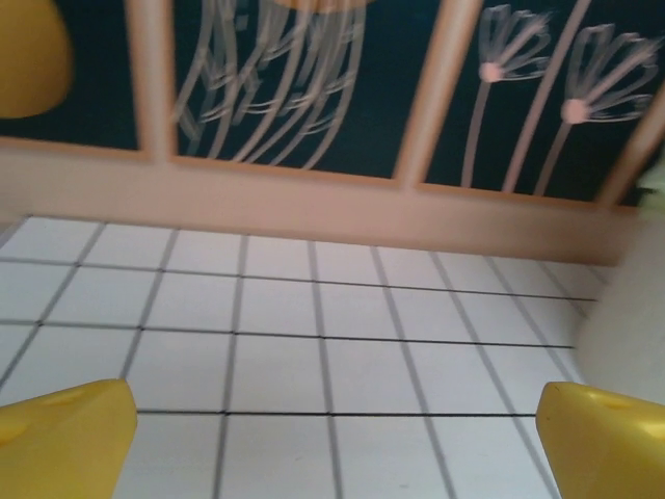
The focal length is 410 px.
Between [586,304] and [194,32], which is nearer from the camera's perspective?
[194,32]

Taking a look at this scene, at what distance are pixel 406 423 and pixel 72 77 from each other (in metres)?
0.535

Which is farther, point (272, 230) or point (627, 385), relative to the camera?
point (272, 230)

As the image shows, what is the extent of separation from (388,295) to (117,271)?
1.142 ft

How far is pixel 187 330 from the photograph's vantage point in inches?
17.77

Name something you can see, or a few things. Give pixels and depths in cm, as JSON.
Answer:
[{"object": "back wall", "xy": [312, 203], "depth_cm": 60.9}]

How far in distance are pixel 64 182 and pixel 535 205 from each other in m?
0.698

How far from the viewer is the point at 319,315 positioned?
19.96 inches

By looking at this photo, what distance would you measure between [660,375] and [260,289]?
440 mm

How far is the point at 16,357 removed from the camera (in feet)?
1.272

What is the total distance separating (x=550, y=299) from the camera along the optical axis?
0.618 metres

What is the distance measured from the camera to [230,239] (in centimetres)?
60.4

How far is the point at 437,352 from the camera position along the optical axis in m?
0.490

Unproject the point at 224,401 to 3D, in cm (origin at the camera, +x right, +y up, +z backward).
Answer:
(-10.0, -14.3, -38.9)

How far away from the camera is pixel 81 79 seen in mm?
478

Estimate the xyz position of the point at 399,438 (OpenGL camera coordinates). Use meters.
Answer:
(0.066, -0.177, -0.389)

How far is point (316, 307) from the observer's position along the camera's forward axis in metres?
0.519

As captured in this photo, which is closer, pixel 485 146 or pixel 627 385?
pixel 627 385
